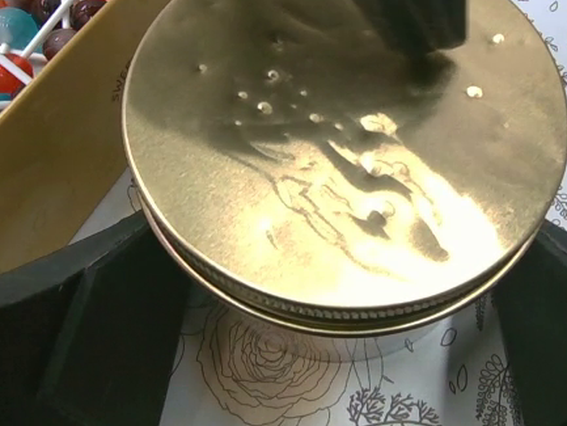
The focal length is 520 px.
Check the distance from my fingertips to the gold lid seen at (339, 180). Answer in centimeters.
6 centimetres away.
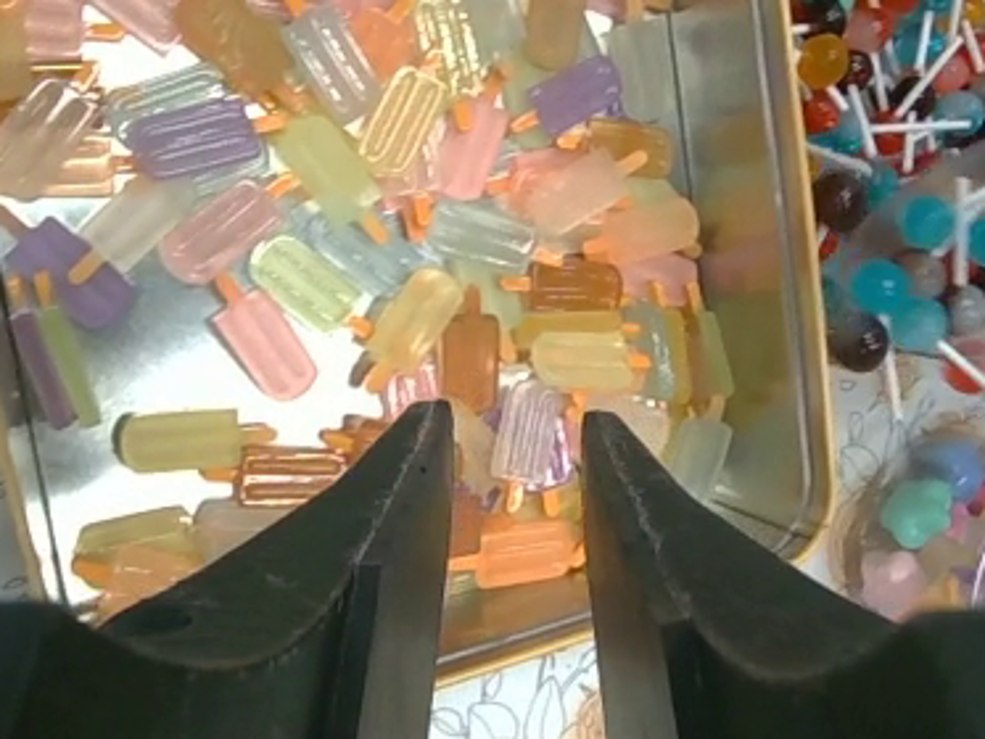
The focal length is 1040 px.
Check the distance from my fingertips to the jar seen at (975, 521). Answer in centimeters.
23 centimetres away.
